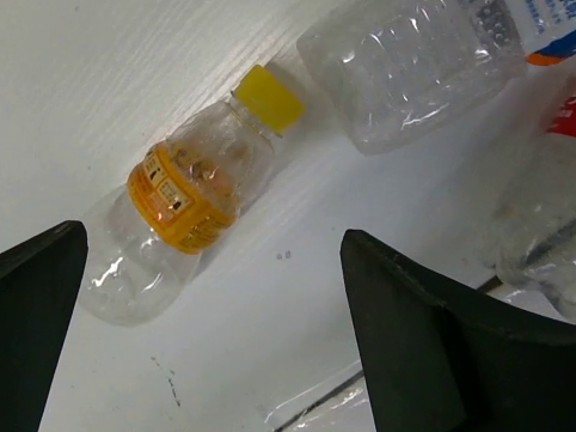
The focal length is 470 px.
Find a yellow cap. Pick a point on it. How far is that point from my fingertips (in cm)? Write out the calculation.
Where the fingertips would meet: pixel (211, 235), depth ≈ 14.9 cm
Yellow cap: pixel (261, 91), depth ≈ 21.2 cm
Forward = object depth − fingertip depth = 21.2 − 14.9 = 6.3 cm
Right of the fingertips ≈ 2.0 cm
Down from the fingertips ≈ -5.8 cm
Distance = √(forward² + right² + down²) = √(6.3² + 2.0² + (-5.8)²) = 8.8 cm
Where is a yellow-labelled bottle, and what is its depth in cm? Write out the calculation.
Location: (152, 229)
Edges: (143, 161), (225, 230)
Span in the image = √((225 − 143)² + (230 − 161)²) = 107 px
Actual span ≈ 5.2 cm
Depth = focal length × actual span ÷ span in the image = 470 × 5.2 ÷ 107 = 22.8 cm
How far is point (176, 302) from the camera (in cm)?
29.1
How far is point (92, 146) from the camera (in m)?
0.275
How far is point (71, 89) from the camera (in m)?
0.269
